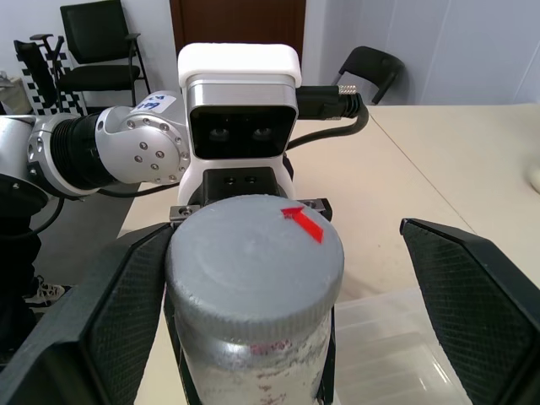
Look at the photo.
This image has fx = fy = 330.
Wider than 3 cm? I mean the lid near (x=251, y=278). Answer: yes
